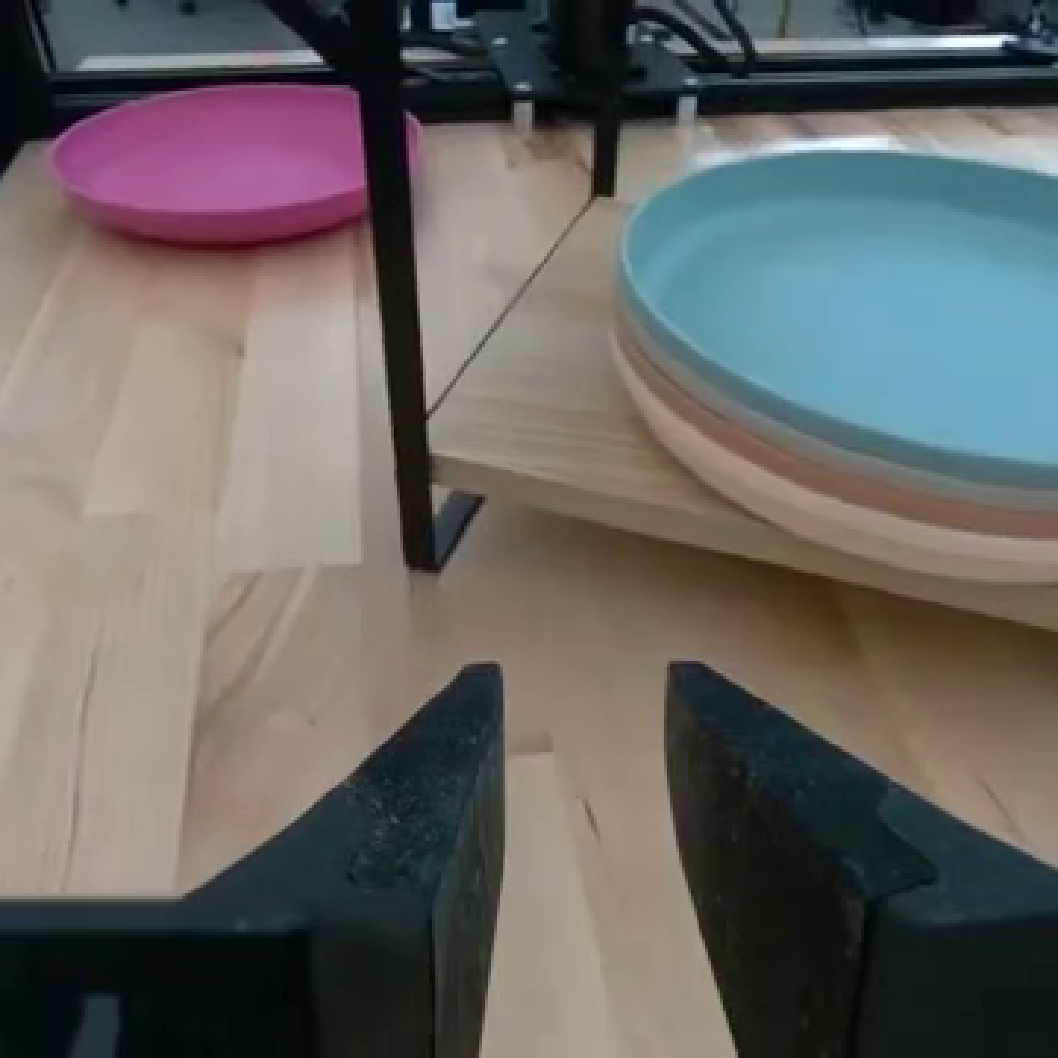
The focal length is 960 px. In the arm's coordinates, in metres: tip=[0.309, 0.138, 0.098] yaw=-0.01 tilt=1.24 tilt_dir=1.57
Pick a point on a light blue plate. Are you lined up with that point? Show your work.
Light blue plate: at (985, 321)
Spot straight below the gripper: below the picture
Error right in the picture: about 0.132 m
Error up in the picture: about 0.188 m
Picture right, in the arm's axes = (cos(yaw), sin(yaw)) = (cos(-0.01), sin(-0.01)) = (1.000, -0.010)
Picture up, in the arm's axes = (-sin(yaw), cos(yaw)) = (0.010, 1.000)
Move = error right * picture right + error up * picture up = 0.132 * (1.000, -0.010) + 0.188 * (0.010, 1.000) = (0.134, 0.187) m
New position = tip + move = (0.309, 0.138) + (0.134, 0.187) = (0.443, 0.325) m
Length of the move = sqrt(0.134^2 + 0.187^2) = 0.230 m
Lined up (within 0.02 m)? 0.230 >= 0.02, so no
